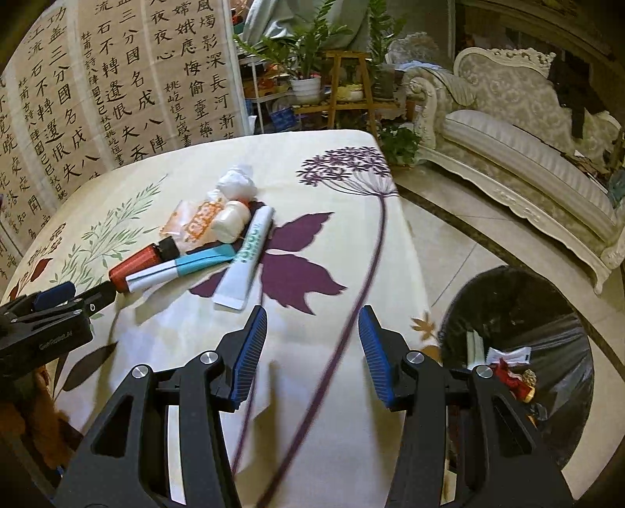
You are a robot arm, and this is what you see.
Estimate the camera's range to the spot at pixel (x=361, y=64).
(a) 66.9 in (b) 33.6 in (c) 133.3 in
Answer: (b) 33.6 in
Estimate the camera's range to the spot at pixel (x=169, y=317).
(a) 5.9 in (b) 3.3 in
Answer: (a) 5.9 in
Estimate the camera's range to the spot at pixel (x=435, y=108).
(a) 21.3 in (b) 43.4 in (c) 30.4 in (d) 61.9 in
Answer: (b) 43.4 in
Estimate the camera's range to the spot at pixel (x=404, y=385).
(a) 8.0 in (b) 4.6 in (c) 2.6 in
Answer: (c) 2.6 in
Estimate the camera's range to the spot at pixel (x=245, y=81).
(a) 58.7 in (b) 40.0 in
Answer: (b) 40.0 in
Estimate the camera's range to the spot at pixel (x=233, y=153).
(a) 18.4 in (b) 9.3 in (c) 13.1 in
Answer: (c) 13.1 in
